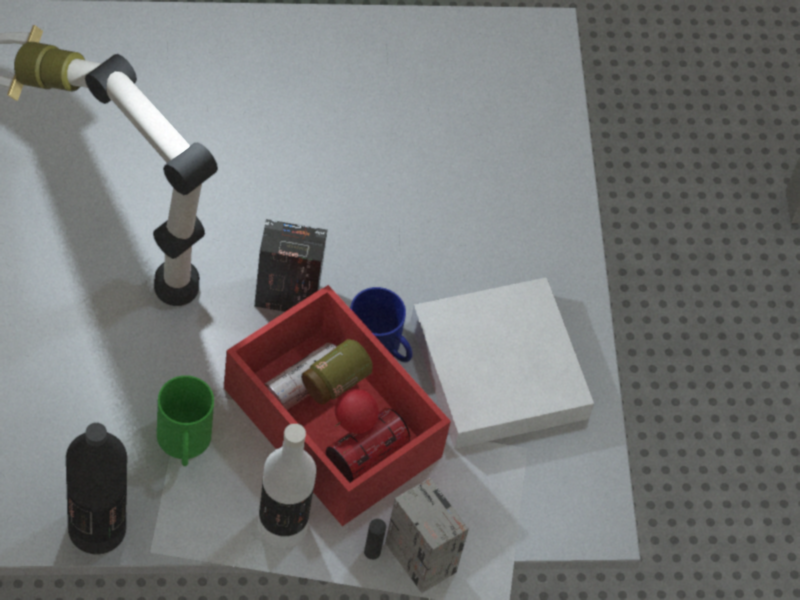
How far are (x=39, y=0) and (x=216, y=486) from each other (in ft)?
3.190

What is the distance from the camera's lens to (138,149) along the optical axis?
4.135 metres

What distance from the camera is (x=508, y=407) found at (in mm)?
3893

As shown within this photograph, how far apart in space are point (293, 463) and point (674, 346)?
1.651m

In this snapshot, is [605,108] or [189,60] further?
[605,108]

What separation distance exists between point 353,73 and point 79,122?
18.70 inches

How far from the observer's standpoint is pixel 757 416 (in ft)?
16.453

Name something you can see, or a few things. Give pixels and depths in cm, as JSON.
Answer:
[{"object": "can", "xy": [369, 445], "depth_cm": 381.7}]

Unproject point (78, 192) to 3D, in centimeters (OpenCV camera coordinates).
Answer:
(-52.5, -17.6, 408.0)

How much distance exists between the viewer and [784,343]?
16.766 feet

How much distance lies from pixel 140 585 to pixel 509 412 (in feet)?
3.610

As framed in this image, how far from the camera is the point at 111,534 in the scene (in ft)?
12.167

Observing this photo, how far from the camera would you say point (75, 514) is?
12.007 ft

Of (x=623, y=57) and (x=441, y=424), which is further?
(x=623, y=57)

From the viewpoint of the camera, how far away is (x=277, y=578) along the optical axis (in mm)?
4728

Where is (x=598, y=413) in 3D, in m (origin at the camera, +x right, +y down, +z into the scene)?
(0.315, 0.180, 3.964)

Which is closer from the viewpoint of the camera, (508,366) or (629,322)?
(508,366)

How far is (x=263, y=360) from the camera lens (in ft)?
12.861
